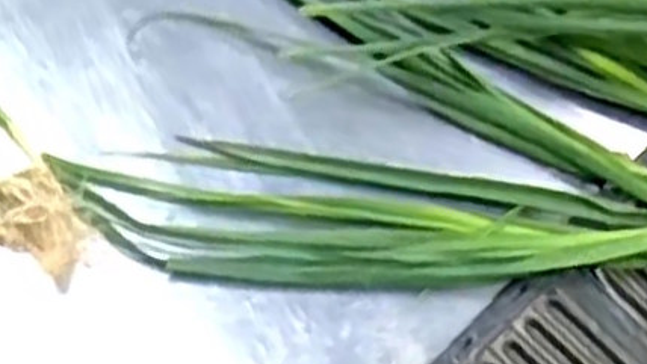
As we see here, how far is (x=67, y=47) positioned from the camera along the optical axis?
76.9 centimetres

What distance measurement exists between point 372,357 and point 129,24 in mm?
283

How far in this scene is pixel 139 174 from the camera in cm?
72.7

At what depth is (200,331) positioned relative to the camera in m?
0.690

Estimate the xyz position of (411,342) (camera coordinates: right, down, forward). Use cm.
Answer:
(5.5, 10.0, 70.3)

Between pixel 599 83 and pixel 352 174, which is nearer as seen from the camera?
pixel 352 174

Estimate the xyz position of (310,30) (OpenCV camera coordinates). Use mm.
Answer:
(-9, -108, 815)

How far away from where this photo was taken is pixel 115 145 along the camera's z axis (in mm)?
734

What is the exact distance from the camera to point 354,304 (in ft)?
2.337

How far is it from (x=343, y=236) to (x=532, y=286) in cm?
12.8

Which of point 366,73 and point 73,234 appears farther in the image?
point 366,73

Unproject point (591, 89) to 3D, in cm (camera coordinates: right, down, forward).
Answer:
(19.9, -6.9, 82.8)

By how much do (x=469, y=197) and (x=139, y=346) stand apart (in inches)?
9.44

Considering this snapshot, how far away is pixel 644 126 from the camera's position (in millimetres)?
824

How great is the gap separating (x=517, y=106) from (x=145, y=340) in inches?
12.17

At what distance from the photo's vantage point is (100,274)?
0.690 metres

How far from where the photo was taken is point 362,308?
71.2 cm

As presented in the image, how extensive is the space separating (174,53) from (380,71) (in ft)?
0.469

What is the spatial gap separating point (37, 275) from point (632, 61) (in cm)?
45.1

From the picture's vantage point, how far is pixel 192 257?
0.707 m

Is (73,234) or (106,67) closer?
(73,234)
